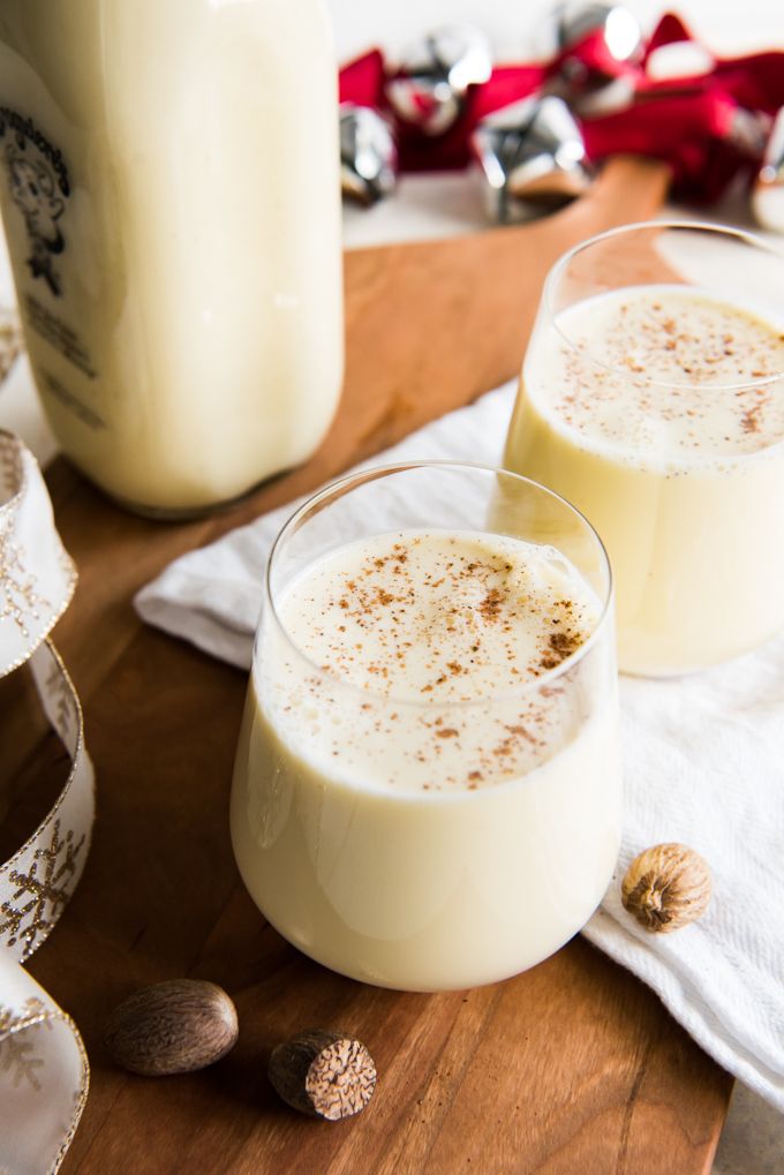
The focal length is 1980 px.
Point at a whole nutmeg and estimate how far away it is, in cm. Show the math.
Position in the image: (172, 1027)
Opposite edges: (105, 1042), (235, 1012)
Apparent span = √((235 − 105)² + (1042 − 1012)²) = 133 px
Actual span ≈ 2.6 cm
Distance from the camera = focal length × actual span ÷ apparent span = 1980 × 2.6 ÷ 133 = 38.7 cm
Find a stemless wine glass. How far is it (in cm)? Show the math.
Position in the image: (429, 738)
Opposite edges: (415, 988), (446, 467)
Apparent span = √((446 − 415)² + (988 − 467)²) = 522 px
Actual span ≈ 9.9 cm
Distance from the camera = focal length × actual span ÷ apparent span = 1980 × 9.9 ÷ 522 = 37.6 cm
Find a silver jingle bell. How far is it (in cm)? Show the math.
Position in the image: (532, 159)
Opposite edges: (519, 221), (544, 97)
Apparent span = √((544 − 519)² + (221 − 97)²) = 126 px
Actual span ≈ 4.1 cm
Distance from the camera = focal length × actual span ÷ apparent span = 1980 × 4.1 ÷ 126 = 64.4 cm
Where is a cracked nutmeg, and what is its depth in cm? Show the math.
Position in the image: (323, 1074)
Opposite edges: (269, 1060), (375, 1086)
Apparent span = √((375 − 269)² + (1086 − 1060)²) = 109 px
Actual span ≈ 2.1 cm
Distance from the camera = focal length × actual span ÷ apparent span = 1980 × 2.1 ÷ 109 = 38.1 cm
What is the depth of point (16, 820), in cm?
43.8
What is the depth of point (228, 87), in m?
0.434
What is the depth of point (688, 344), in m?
0.457
